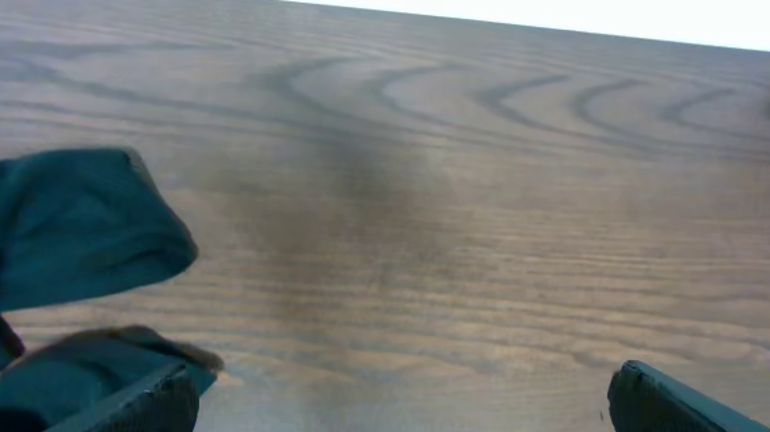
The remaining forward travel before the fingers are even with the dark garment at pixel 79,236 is 18.5cm.
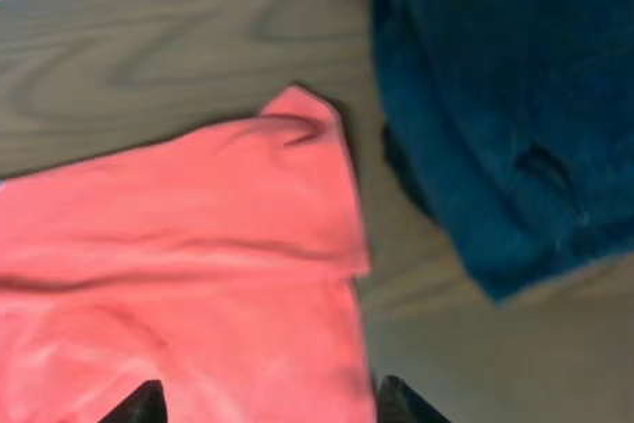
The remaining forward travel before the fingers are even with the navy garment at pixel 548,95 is 20.1cm.
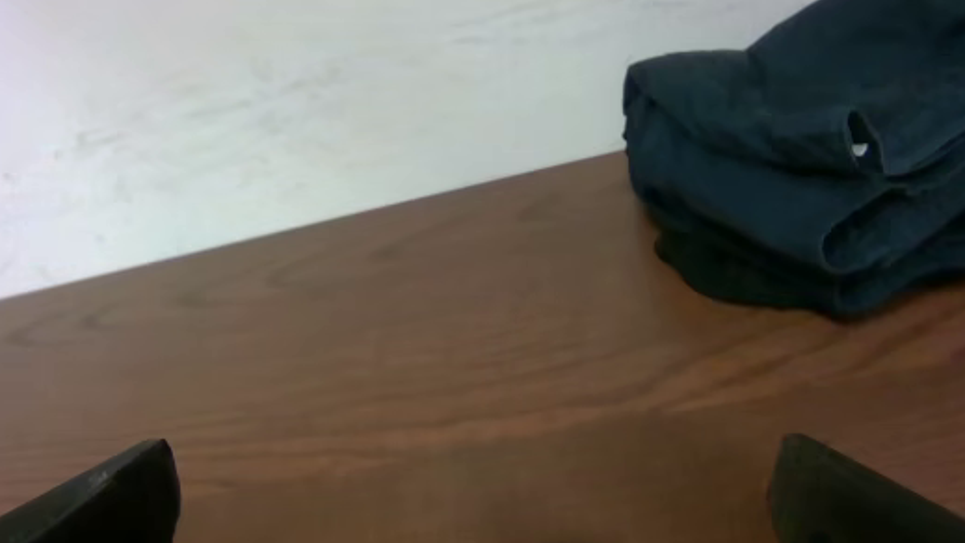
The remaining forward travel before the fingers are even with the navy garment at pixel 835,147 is 21.8cm.
